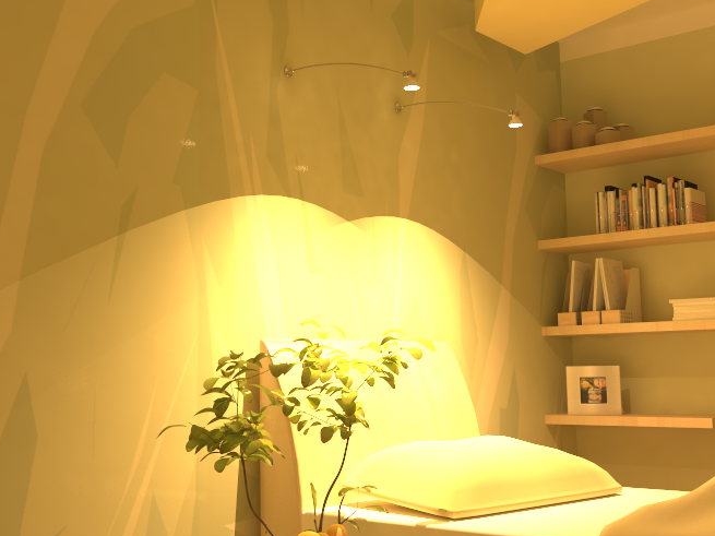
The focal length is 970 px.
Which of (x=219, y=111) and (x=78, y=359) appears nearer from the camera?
(x=78, y=359)

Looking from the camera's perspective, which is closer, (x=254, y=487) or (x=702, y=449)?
(x=254, y=487)

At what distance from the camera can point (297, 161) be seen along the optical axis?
10.7 ft

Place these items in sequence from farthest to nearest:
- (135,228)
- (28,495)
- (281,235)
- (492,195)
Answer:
(492,195) > (281,235) > (135,228) > (28,495)

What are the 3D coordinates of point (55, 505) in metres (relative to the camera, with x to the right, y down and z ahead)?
(-0.76, 0.60, 2.43)

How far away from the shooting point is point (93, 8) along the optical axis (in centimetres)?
264

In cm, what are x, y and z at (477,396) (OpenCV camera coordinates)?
(49, 53, 400)

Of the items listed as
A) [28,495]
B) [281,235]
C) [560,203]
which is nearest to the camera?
[28,495]

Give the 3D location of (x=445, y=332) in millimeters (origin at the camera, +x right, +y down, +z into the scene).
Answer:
(351, 256, 3863)

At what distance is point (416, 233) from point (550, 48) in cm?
157

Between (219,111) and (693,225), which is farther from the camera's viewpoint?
(693,225)

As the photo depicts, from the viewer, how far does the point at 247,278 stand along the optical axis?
302 cm

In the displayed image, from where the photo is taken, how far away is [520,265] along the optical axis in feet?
14.3

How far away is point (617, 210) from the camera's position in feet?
14.3

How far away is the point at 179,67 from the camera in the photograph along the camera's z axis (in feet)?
9.42

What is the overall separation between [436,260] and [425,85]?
704 mm

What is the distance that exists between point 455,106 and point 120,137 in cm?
177

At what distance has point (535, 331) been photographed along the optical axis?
443cm

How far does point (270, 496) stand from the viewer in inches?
115

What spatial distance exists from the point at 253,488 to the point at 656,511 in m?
1.23

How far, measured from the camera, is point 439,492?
2.68 metres

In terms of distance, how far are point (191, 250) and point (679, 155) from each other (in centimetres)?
255

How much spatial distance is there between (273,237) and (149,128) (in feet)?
1.90
